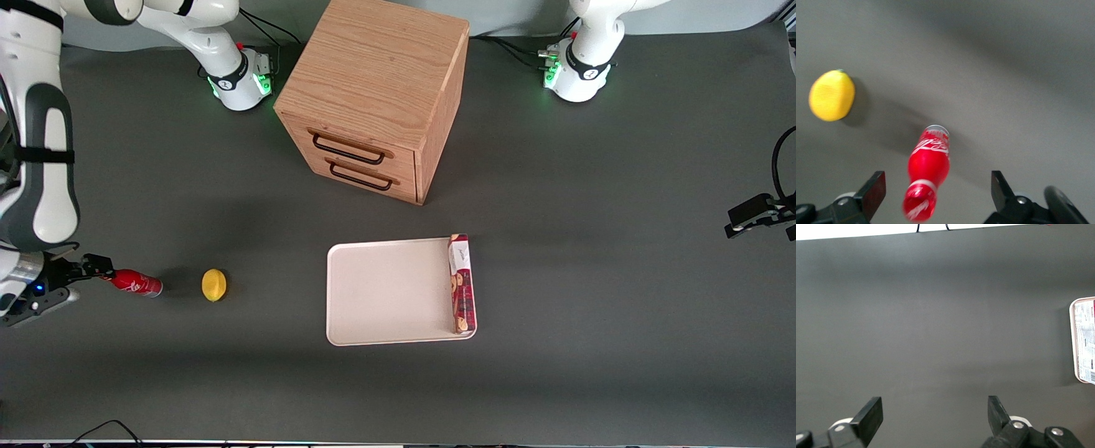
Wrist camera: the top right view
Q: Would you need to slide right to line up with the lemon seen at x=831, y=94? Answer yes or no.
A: No
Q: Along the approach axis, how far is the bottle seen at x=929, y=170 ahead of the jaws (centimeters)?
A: 1.7
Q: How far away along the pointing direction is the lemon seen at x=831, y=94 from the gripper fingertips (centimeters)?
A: 11.1
